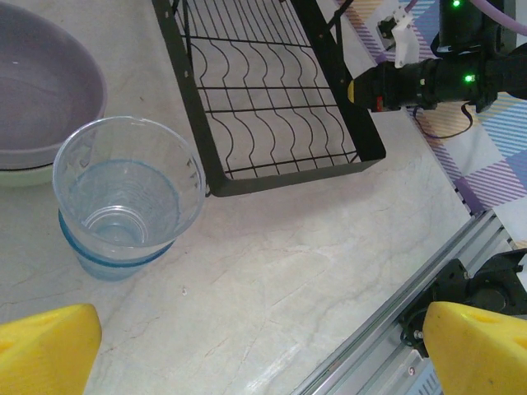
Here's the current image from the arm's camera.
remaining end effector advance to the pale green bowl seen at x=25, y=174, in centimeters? 18.6
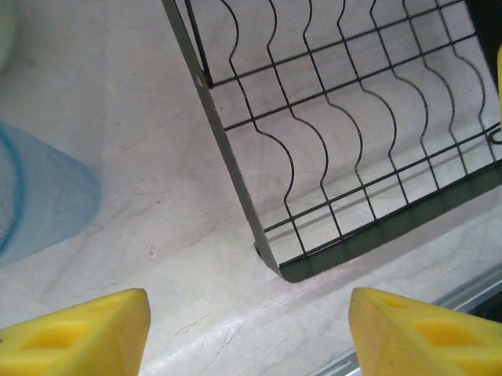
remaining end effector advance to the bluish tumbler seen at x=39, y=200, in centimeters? 15.1
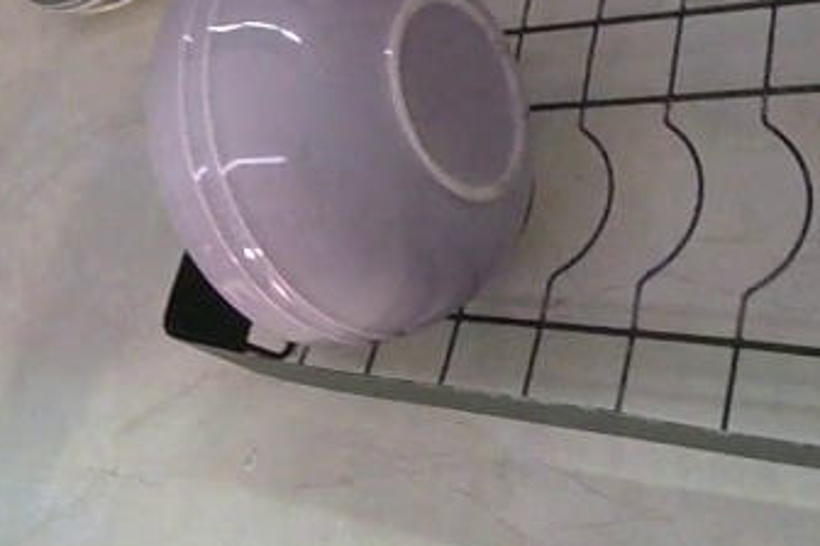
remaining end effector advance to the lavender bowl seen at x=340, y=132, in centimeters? 18.8
